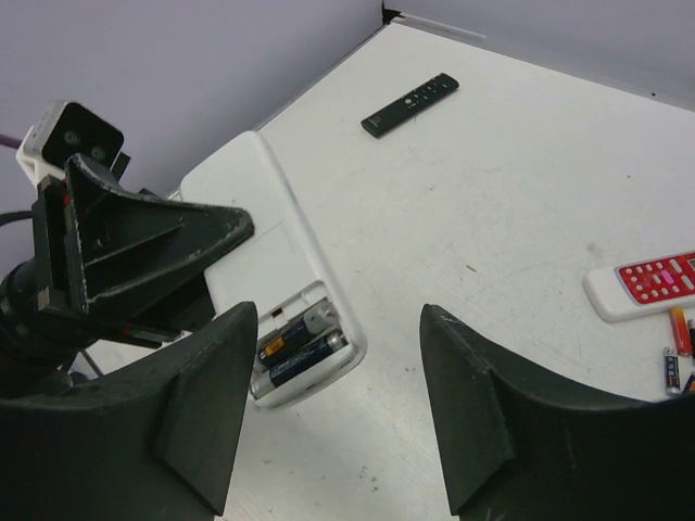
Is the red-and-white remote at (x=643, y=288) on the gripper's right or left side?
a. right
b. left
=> a. right
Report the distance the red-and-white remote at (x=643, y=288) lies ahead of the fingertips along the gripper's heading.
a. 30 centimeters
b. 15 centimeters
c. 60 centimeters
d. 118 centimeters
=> b. 15 centimeters
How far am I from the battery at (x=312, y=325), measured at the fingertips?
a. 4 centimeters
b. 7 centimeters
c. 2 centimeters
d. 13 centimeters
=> c. 2 centimeters
